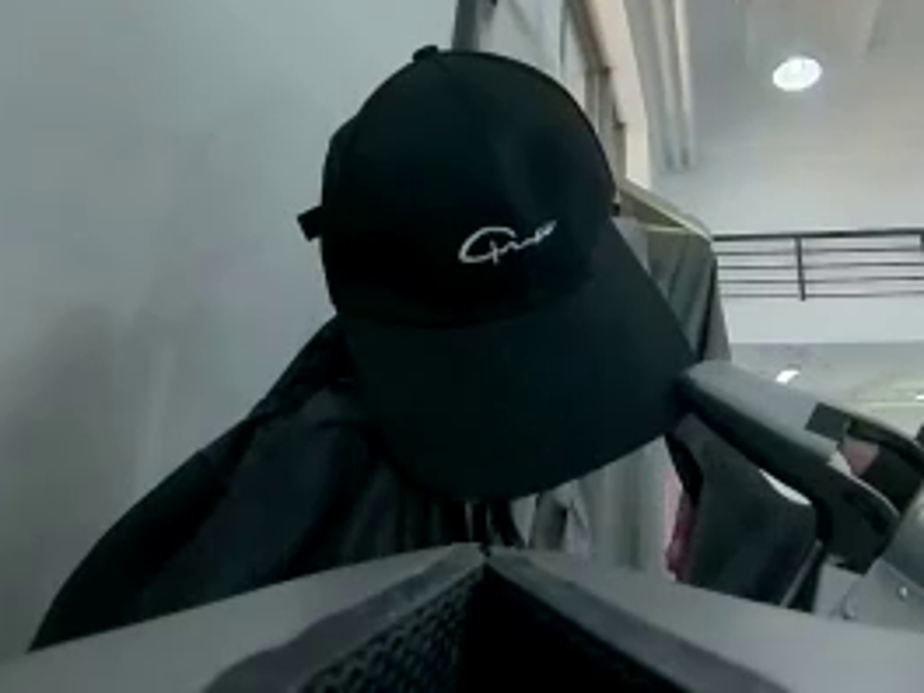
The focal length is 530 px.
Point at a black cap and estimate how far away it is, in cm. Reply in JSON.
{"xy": [516, 348], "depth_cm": 23.5}
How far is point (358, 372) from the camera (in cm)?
25.3
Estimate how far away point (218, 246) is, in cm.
45.0
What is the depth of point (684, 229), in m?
0.65
